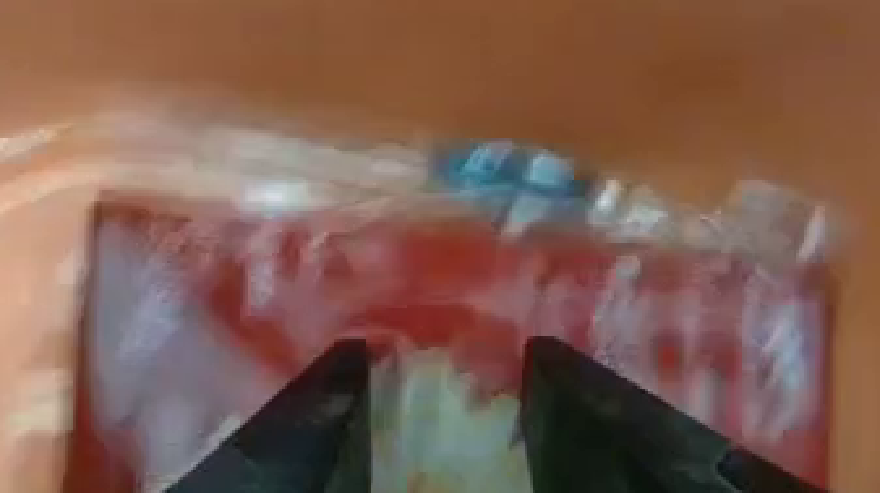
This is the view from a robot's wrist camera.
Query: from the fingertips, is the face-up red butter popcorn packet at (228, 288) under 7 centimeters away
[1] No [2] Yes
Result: 2
